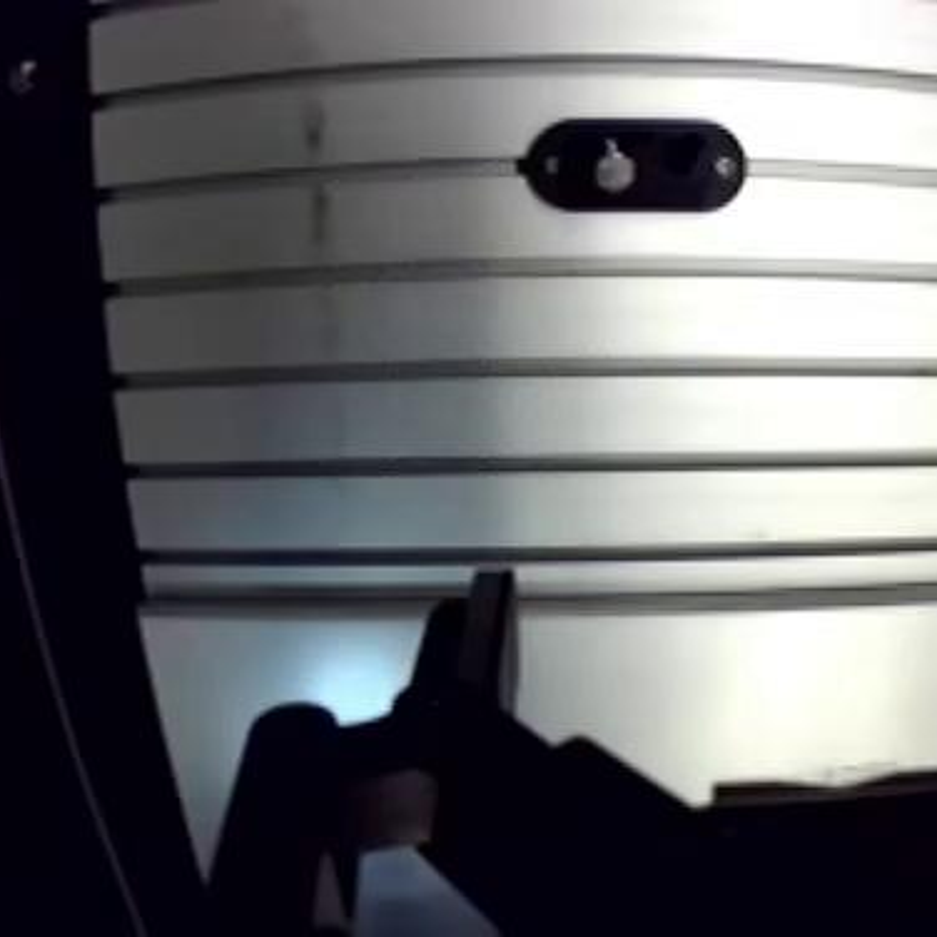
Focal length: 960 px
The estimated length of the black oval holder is 11 cm.
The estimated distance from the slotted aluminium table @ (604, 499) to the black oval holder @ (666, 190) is 16 cm.
